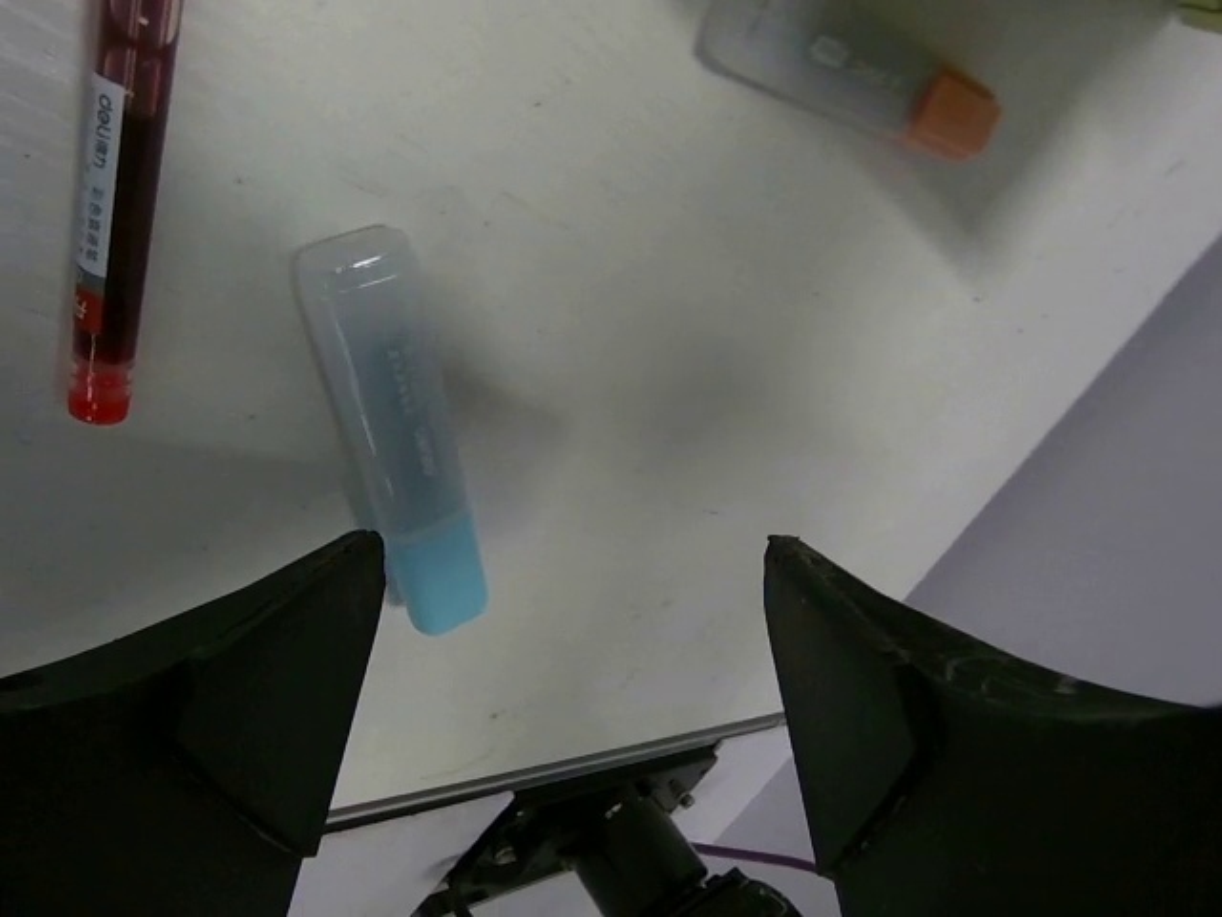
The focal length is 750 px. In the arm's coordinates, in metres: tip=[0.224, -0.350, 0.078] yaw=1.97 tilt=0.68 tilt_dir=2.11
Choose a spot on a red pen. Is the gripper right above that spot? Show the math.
Red pen: pixel (117, 163)
Going straight down, the gripper lands at: (449, 424)
Gap right in the picture: about -0.041 m
Gap up in the picture: about 0.072 m
Picture right, in the arm's axes = (cos(yaw), sin(yaw)) = (cos(1.97), sin(1.97)) = (-0.389, 0.921)
Picture up, in the arm's axes = (-sin(yaw), cos(yaw)) = (-0.921, -0.389)
Move = gap right * picture right + gap up * picture up = -0.041 * (-0.389, 0.921) + 0.072 * (-0.921, -0.389) = (-0.050, -0.066) m
New position = tip + move = (0.224, -0.350) + (-0.050, -0.066) = (0.174, -0.416) m
Length of the move = sqrt((-0.050)^2 + (-0.066)^2) = 0.083 m
Lined up (within 0.02 m)? 0.083 >= 0.02, so no
